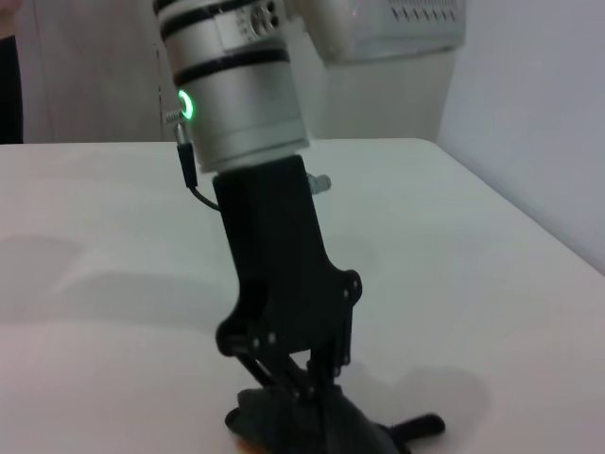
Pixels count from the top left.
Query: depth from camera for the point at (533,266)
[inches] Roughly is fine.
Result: About 22 in
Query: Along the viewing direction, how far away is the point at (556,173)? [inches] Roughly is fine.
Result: About 24 in
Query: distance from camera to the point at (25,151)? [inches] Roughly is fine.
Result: About 26 in
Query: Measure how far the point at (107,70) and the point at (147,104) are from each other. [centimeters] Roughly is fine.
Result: About 12 cm
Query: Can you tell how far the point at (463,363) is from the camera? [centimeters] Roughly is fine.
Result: About 43 cm
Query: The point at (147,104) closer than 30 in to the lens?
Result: Nope
